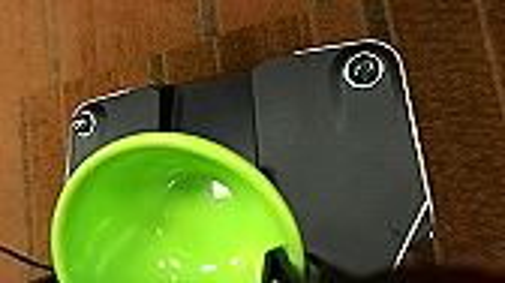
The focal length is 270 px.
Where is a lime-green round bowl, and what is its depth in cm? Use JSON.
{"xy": [172, 215], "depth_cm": 15.9}
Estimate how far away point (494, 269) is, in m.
0.578
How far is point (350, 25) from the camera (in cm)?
67.5
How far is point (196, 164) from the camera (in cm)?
14.6
